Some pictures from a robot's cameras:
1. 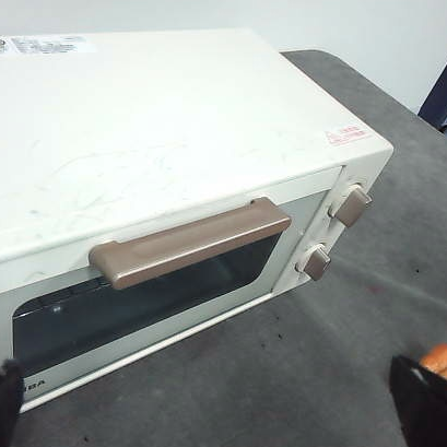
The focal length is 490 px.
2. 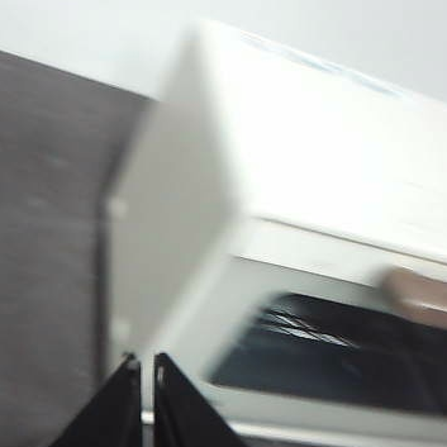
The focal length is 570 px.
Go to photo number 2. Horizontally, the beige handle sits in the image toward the right.
